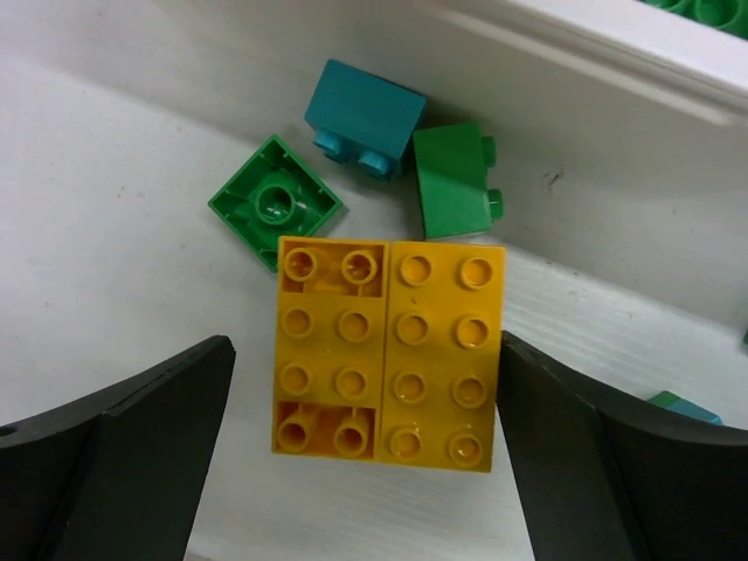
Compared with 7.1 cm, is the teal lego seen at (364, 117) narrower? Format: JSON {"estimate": true}
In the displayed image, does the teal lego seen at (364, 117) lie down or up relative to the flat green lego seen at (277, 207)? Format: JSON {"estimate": "up"}
